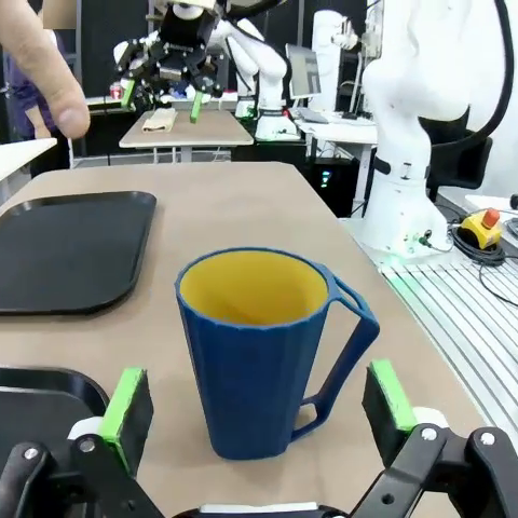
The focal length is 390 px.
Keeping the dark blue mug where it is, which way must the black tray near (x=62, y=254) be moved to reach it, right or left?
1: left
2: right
2
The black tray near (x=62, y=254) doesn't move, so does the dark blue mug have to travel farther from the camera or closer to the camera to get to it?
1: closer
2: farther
2
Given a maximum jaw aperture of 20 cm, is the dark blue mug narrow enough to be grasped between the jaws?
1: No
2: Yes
2
